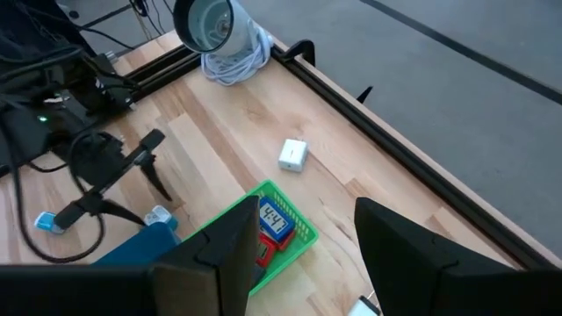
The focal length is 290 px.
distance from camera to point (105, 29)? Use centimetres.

224.4 centimetres

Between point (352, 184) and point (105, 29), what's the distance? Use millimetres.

2573 millimetres

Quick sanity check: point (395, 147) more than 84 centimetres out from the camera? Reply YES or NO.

NO

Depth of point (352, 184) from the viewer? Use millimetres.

460 millimetres

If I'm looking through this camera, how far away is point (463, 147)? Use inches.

57.9 inches

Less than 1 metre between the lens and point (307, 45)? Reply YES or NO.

YES

